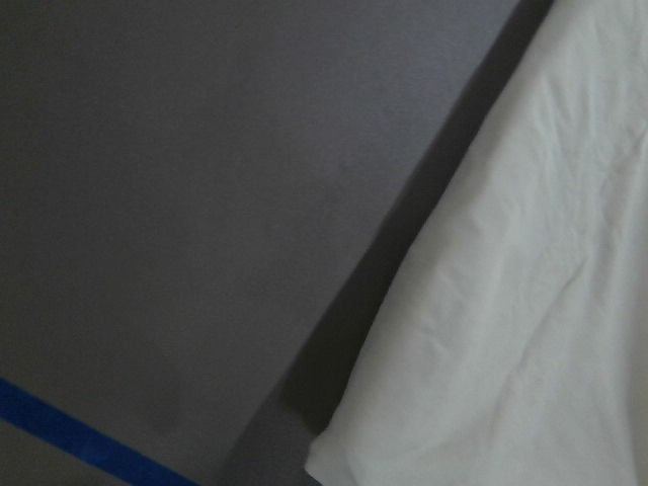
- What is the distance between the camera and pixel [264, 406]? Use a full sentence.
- Seen from the camera, pixel [264, 406] lies at a depth of 18.1 centimetres.
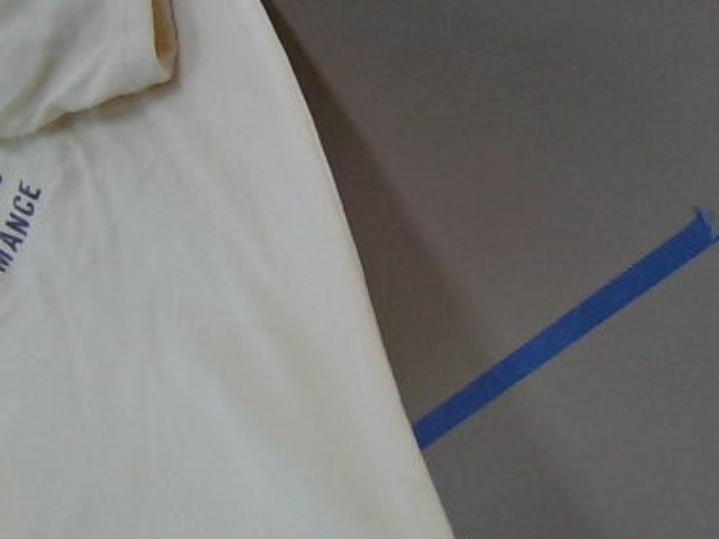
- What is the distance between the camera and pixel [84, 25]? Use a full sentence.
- Seen from the camera, pixel [84, 25] lies at a depth of 31.4 centimetres.
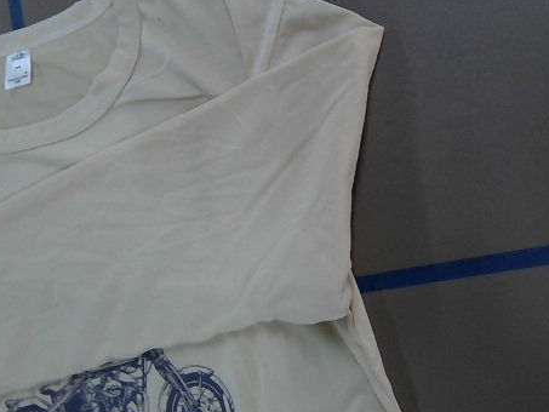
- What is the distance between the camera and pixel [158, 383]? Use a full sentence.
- Seen from the camera, pixel [158, 383] lies at a depth of 35.1 centimetres.
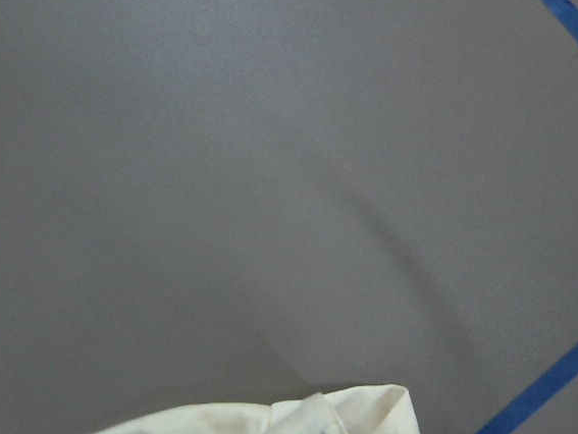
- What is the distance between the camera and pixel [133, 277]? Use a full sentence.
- Seen from the camera, pixel [133, 277] lies at a depth of 20.0 centimetres.
